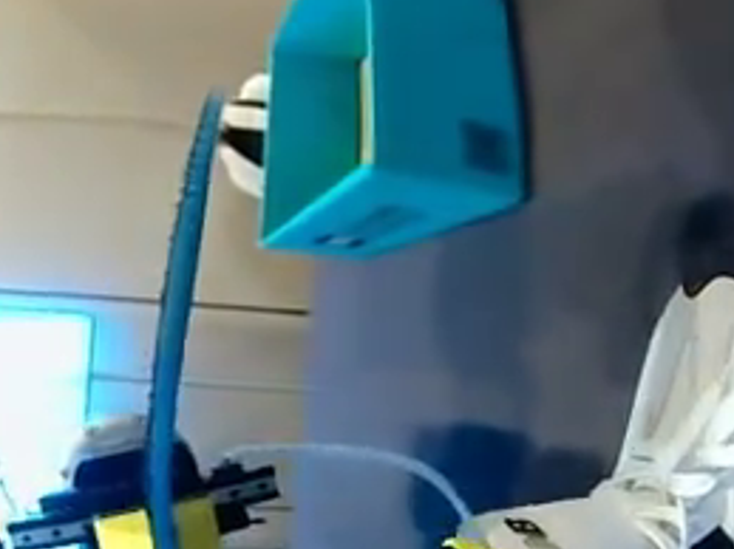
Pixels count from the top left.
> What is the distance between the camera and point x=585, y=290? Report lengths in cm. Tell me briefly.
It's about 41.0 cm away.
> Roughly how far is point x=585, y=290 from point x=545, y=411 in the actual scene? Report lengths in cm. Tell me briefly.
Straight line: 9.6 cm.
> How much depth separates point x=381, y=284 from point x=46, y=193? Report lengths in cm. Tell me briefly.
108.6 cm more distance.
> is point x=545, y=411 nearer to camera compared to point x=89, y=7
yes
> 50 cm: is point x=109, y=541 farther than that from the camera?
no
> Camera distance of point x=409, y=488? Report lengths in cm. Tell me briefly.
About 61.3 cm from the camera.
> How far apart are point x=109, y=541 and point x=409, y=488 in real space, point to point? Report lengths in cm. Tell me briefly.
Just about 42.3 cm.
